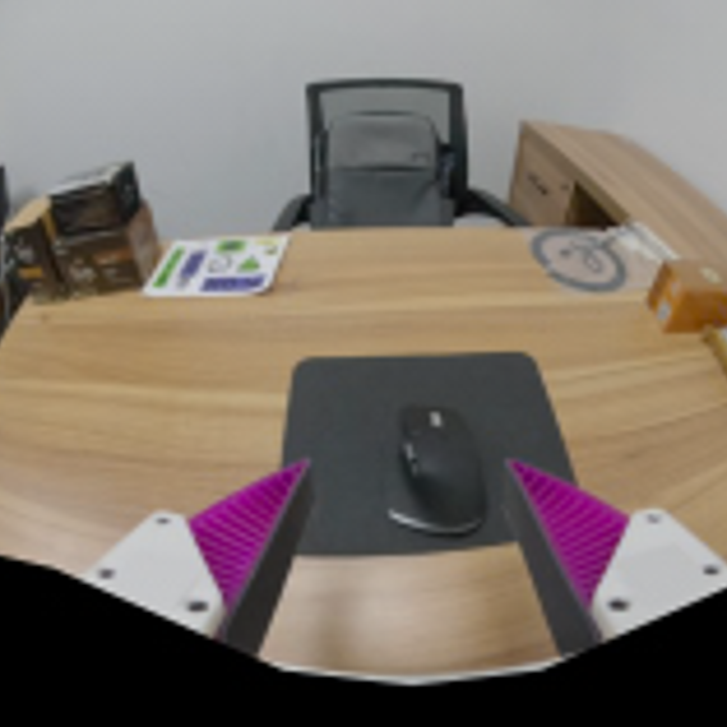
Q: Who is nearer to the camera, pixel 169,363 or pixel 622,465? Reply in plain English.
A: pixel 622,465
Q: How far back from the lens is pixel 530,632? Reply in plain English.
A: 0.236 metres from the camera.
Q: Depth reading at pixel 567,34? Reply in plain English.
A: Looks like 1.060 metres.
